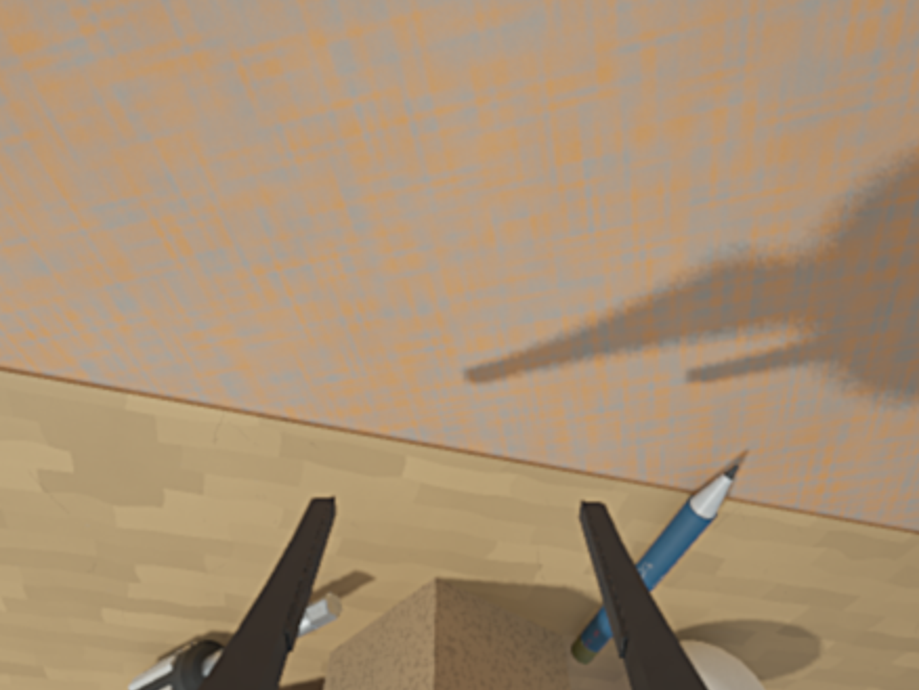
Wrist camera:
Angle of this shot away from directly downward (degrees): 35
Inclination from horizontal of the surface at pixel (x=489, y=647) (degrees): 90
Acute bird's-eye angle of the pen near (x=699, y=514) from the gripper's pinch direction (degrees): 74
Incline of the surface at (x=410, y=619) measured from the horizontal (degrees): 90
